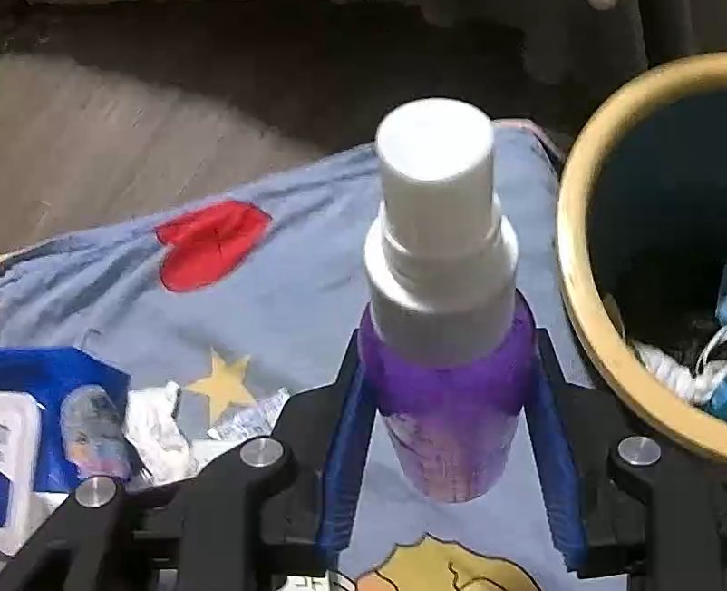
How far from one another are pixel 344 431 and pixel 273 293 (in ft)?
0.89

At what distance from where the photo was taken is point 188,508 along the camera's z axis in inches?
2.79

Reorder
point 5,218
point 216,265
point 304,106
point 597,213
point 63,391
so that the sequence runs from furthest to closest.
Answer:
point 5,218
point 304,106
point 216,265
point 597,213
point 63,391

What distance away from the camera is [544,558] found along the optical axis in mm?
240

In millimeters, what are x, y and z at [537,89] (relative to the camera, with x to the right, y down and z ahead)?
(215, -256, 639)

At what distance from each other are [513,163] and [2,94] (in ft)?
4.59

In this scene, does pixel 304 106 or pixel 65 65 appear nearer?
pixel 304 106

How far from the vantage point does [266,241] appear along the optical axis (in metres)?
0.37

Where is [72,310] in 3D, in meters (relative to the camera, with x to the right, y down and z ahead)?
(-0.232, 0.019, 0.402)

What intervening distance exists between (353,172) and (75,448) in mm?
256

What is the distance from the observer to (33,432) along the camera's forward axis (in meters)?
0.17

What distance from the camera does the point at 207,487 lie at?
75 mm

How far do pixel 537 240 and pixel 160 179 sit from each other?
0.65m

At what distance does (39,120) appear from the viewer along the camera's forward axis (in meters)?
1.02

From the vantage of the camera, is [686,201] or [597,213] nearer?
[597,213]

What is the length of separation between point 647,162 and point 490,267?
1.047ft

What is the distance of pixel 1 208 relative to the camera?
93.2cm

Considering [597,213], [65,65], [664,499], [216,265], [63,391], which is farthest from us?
[65,65]

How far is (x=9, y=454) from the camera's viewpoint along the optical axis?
0.17m

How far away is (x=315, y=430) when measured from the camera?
0.295 ft

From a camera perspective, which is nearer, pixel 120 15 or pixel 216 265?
pixel 216 265

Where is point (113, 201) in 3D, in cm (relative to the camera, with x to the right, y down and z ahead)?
(-39.8, -13.4, 80.9)

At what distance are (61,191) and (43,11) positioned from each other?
87.5 centimetres
